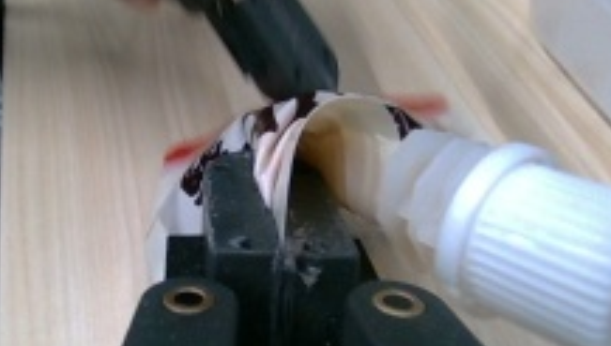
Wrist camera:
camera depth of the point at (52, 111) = 26.9 cm
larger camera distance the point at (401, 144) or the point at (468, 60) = the point at (468, 60)
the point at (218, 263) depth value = 7.6 cm
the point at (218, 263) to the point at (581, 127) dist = 18.2 cm
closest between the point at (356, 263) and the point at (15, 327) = the point at (356, 263)
